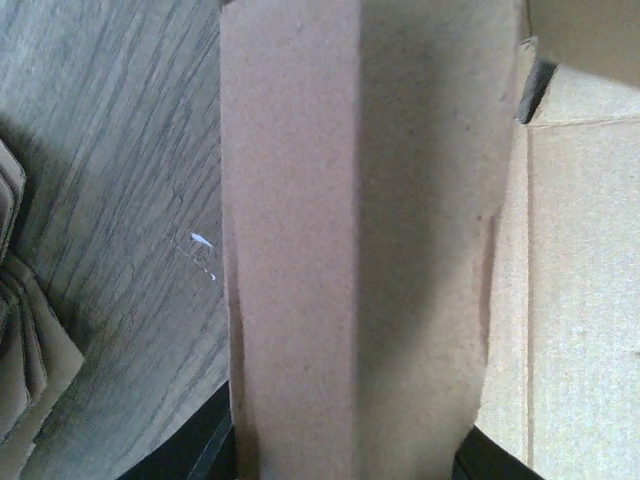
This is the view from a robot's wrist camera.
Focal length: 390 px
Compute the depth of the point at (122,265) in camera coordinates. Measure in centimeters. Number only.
19.2

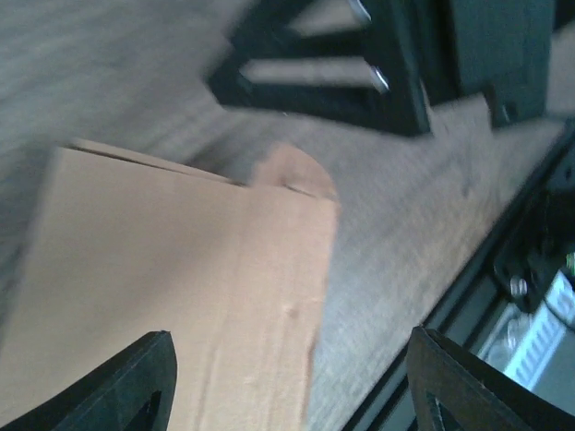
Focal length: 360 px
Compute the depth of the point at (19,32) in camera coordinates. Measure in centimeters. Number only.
21.6

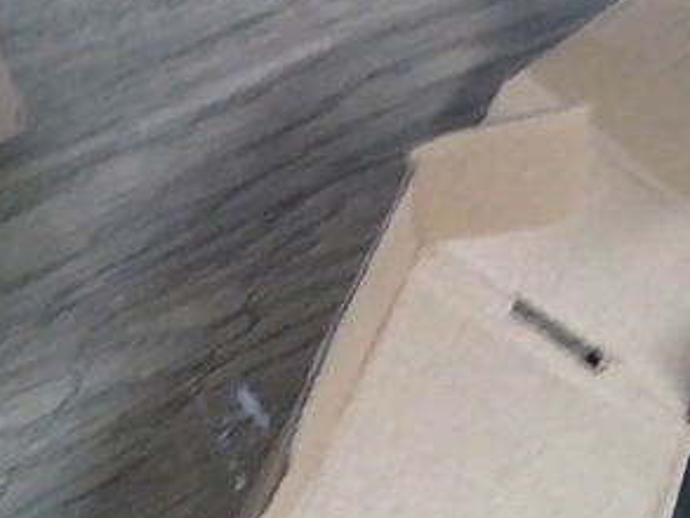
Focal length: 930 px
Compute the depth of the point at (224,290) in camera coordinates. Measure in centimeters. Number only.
22.9

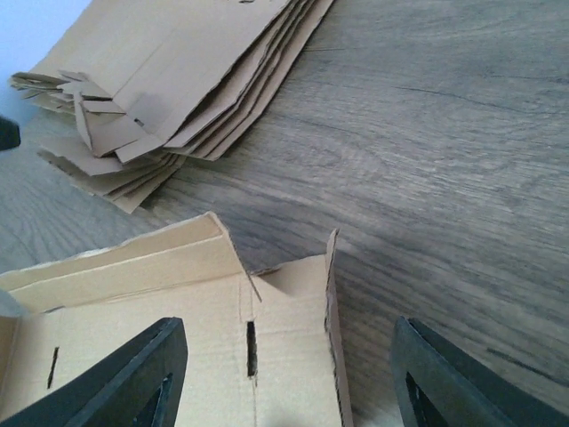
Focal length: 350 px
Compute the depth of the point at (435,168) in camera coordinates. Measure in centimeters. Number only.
20.6

